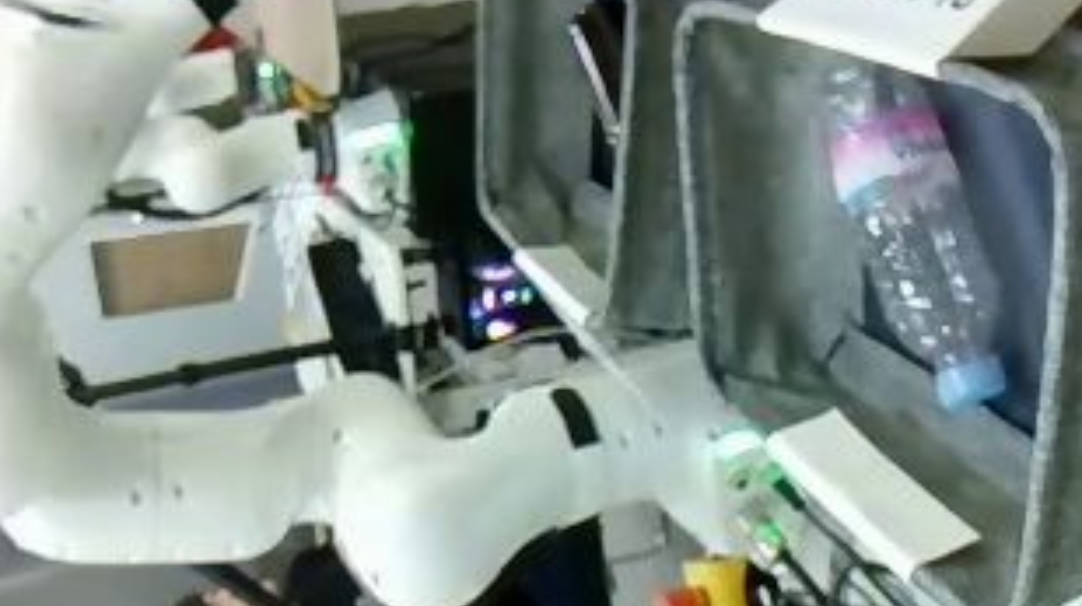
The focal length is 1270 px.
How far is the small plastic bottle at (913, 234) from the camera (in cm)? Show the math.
Physical span ≈ 5.3 cm
Endpoints: (866, 252), (968, 215)
Apparent span = √((968 − 866)² + (252 − 215)²) = 109 px
Distance from the camera = focal length × physical span / apparent span = 1270 × 5.3 / 109 = 61.8 cm
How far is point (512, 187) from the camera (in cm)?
96.7
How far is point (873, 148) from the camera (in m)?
0.576
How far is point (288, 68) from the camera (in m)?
2.142
